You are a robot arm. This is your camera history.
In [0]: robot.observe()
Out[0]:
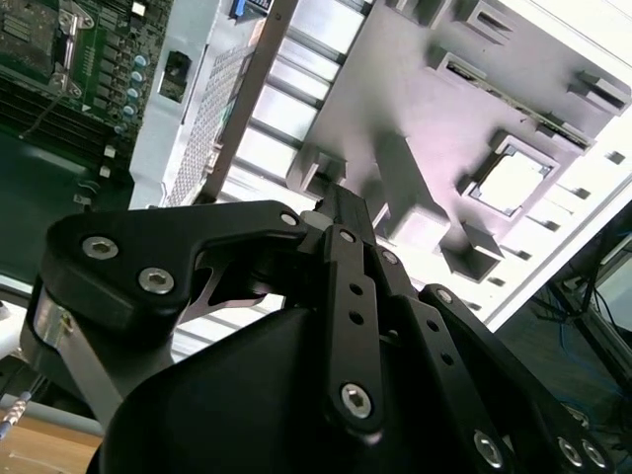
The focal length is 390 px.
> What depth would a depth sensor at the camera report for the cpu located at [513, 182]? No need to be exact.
337 mm
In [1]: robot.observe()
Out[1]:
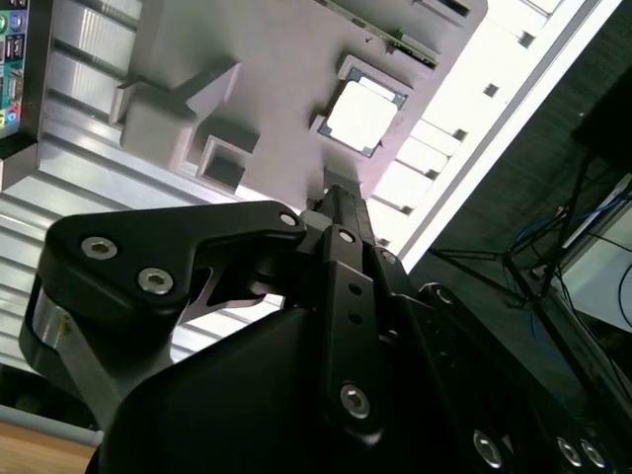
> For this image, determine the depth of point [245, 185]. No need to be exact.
344 mm
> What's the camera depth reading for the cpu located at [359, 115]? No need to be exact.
293 mm
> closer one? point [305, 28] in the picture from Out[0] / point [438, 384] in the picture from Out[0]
point [438, 384] in the picture from Out[0]
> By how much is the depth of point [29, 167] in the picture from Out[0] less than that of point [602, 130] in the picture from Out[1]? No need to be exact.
815 mm
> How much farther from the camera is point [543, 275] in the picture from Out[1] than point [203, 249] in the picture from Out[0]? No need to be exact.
1256 mm
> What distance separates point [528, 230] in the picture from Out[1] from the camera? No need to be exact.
1302 mm
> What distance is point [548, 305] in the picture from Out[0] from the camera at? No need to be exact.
1110 mm
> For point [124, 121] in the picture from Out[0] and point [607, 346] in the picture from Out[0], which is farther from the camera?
point [607, 346] in the picture from Out[0]
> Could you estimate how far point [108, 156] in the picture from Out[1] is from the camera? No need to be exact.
340 mm
